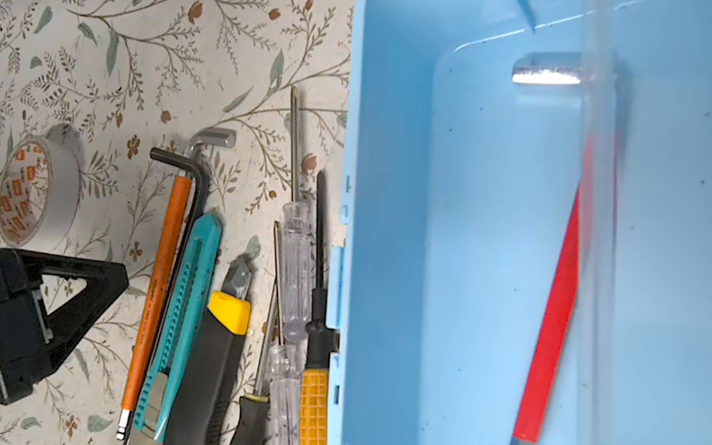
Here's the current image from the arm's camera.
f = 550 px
what's the real distance the spot at (328, 84) to the spot at (20, 394)
I need it in centimetres.

22.9 centimetres

Find the distance between the spot at (315, 197) and the camera. I need it in centimetres.

32.6 centimetres

Tell me how far into the scene the spot at (328, 84) sits, measured from the camera. I need it in centimetres.

34.1 centimetres

I need to know: is the spot at (20, 394) nearer the camera than the spot at (225, 373) is?

Yep

